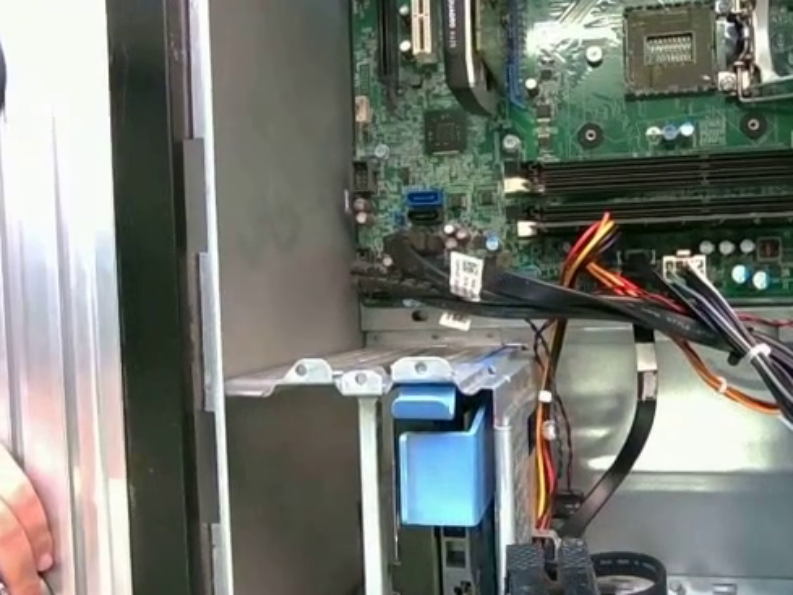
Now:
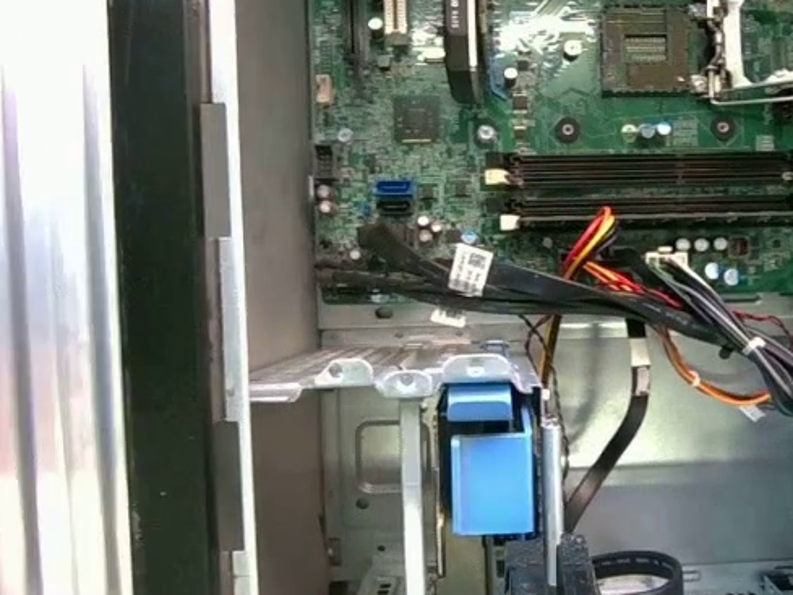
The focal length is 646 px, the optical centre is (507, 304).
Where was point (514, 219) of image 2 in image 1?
[530, 225]
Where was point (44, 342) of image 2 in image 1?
hidden
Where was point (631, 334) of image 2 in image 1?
[638, 339]
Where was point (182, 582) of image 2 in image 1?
[167, 547]
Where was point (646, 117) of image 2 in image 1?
[671, 118]
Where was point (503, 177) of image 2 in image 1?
[521, 185]
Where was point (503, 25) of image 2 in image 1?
[527, 36]
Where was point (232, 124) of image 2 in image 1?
[209, 155]
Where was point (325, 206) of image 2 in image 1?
[360, 217]
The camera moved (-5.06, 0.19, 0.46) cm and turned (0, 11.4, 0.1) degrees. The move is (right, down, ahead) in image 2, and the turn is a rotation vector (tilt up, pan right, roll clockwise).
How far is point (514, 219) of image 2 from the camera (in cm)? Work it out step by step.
Same point in image 1: (530, 225)
Lens distortion: small
Without the rotation = (530, 225) rotated by (0, -11.4, -0.1) degrees = (400, 224)
Parallax in x = 400 - 514 = -114 px
Pixels from centre = 400 - 507 = -107 px
Depth = (focal length * move right - pixels from centre * move ahead) / parallax = (646 * (-5.06) - (-107) * 0.46) / (-114) = (-3268.76 - (-49.22)) / (-114) = -3219.54 / (-114) = 28.2 cm
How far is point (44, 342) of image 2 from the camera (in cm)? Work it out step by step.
Same point in image 1: hidden, so can't triangulate
Estimated depth ~ 31.6 cm
